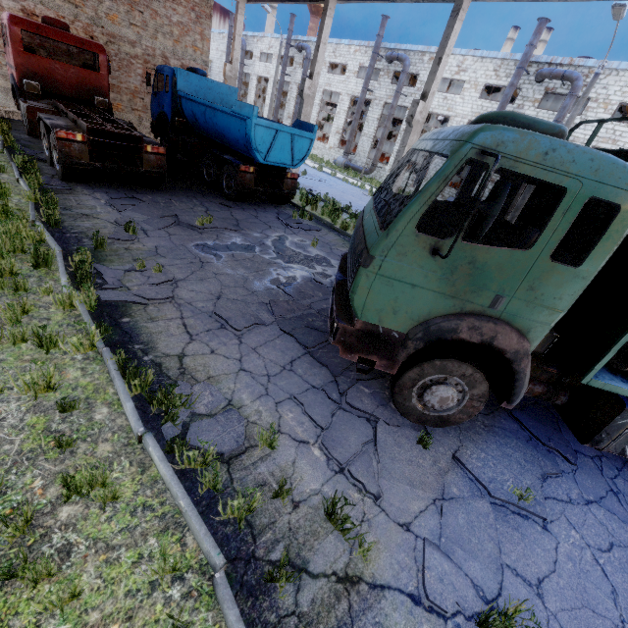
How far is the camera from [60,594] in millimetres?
2139

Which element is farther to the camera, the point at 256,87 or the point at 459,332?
the point at 256,87

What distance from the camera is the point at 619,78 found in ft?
64.3

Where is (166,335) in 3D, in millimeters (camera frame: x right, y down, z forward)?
(-2265, 324, 4816)

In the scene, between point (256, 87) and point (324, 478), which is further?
point (256, 87)

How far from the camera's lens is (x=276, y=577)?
2561 mm

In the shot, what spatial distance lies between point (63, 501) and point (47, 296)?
3440 mm

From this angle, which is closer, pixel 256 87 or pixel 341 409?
pixel 341 409

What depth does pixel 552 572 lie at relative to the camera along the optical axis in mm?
3312

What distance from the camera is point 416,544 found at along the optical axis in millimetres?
3189

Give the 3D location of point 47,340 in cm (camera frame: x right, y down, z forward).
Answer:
(-335, 34, 395)

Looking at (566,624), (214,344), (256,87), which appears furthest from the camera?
(256,87)

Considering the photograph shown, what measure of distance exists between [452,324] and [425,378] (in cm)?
95

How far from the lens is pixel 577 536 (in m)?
3.76

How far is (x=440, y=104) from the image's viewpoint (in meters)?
27.2

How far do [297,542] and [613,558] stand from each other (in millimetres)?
3753

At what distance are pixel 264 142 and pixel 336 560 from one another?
1139 cm

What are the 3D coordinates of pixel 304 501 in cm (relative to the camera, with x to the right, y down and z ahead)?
(-10, 194, 325)

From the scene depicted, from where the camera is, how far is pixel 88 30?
555 inches

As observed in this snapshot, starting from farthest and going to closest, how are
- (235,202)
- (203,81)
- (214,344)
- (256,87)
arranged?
(256,87) > (203,81) > (235,202) > (214,344)

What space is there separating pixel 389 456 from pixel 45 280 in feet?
19.6

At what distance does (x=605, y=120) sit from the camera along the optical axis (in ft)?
14.5

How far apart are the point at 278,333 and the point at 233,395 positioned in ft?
5.56
